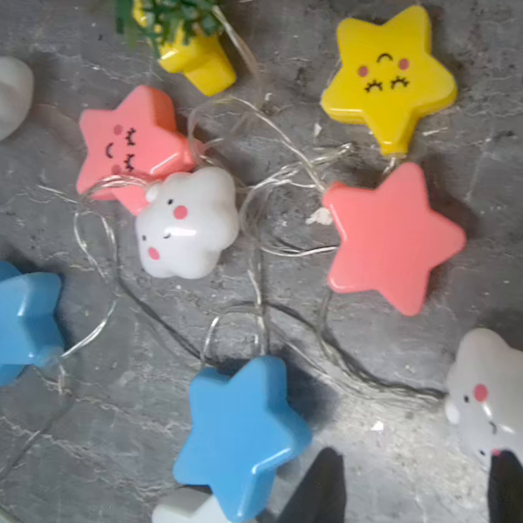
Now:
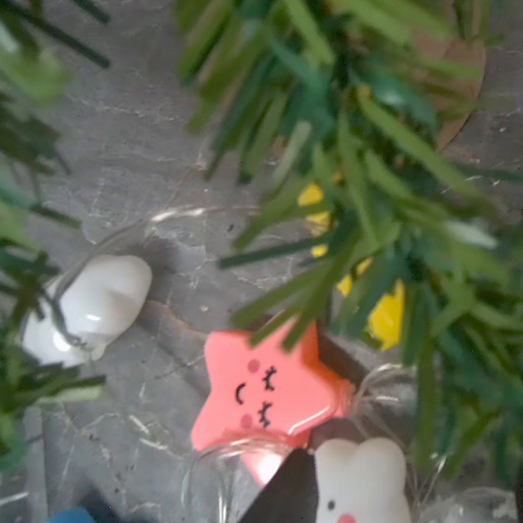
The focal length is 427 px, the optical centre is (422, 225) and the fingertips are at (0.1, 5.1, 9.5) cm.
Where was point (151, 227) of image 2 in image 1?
[34, 43]
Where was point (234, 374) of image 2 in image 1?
[103, 137]
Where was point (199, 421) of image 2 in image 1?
[81, 174]
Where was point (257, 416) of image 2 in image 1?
[123, 165]
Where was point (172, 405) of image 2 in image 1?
[67, 179]
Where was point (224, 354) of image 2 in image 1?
[94, 123]
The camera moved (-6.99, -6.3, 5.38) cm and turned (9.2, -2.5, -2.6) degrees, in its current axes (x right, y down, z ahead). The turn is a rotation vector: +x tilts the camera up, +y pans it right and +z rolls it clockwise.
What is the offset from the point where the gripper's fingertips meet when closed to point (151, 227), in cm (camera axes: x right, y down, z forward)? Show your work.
Same point in image 1: (34, 43)
Lens distortion: small, but non-square pixels can throw off triangulation
Depth ≈ 19.6 cm
Right of the camera = (x - centre x) × depth / focal length = (151 - 422) × 19.6 / 427 = -12.4 cm
Down from the camera = (y - centre y) × depth / focal length = (227 - 225) × 19.6 / 427 = 0.1 cm
Offset = (right, down, depth) - fingertips = (-12.4, 0.1, 19.6) - (0.1, 5.1, 9.5) = (-12.5, -5.0, 10.1) cm
Between the fingers? no
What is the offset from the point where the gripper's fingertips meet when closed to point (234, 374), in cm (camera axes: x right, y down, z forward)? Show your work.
Same point in image 1: (103, 137)
Lens distortion: small, but non-square pixels can throw off triangulation
Depth ≈ 15.8 cm
Right of the camera ≈ -6.9 cm
Down from the camera ≈ 5.2 cm
Offset = (right, down, depth) - fingertips = (-6.9, 5.2, 15.8) - (0.1, 5.1, 9.5) = (-7.0, 0.1, 6.3) cm
Between the fingers? no
